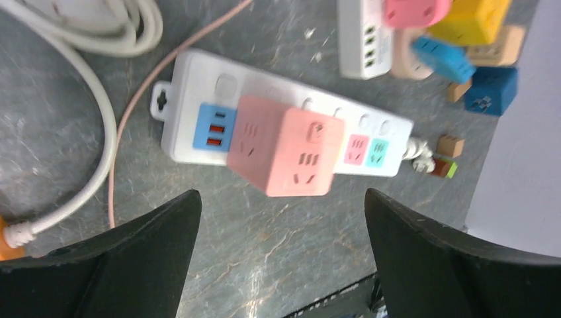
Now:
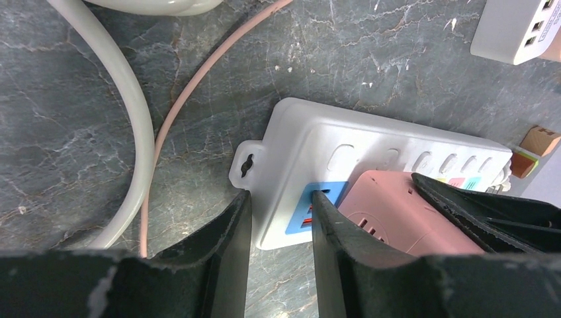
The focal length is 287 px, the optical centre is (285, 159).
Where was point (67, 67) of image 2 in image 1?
[67, 85]
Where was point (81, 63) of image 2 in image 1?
[75, 83]
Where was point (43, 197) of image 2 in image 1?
[48, 162]
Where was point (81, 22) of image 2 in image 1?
[76, 61]
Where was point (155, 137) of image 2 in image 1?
[117, 128]
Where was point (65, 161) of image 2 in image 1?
[63, 140]
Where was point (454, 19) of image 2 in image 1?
[318, 54]
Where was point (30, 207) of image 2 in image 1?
[40, 169]
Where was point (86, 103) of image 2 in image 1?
[76, 105]
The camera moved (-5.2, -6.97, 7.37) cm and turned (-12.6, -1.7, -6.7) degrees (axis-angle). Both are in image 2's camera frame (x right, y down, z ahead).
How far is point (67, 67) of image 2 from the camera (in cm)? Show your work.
Same point in image 1: (67, 85)
Lens distortion: small
Without the rotation = (67, 85) rotated by (12.6, 1.7, 6.7) degrees = (75, -12)
Disparity in y = -12 - 67 = -79 px
Pixels from centre = -12 - 159 = -171 px
Depth = (focal length * move down - pixels from centre * move ahead) / disparity = (287 * (-6.97) - (-171) * 7.37) / (-79) = (-2000.39 - (-1260.27)) / (-79) = -740.12 / (-79) = 9.4 cm
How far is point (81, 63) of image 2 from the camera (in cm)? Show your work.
Same point in image 1: (75, 83)
Lens distortion: small
Without the rotation = (75, 83) rotated by (12.6, 1.7, 6.7) degrees = (83, -14)
Disparity in y = -14 - 63 = -77 px
Pixels from centre = -14 - 159 = -173 px
Depth = (focal length * move down - pixels from centre * move ahead) / disparity = (287 * (-6.97) - (-173) * 7.37) / (-77) = (-2000.39 - (-1275.01)) / (-77) = -725.38 / (-77) = 9.4 cm
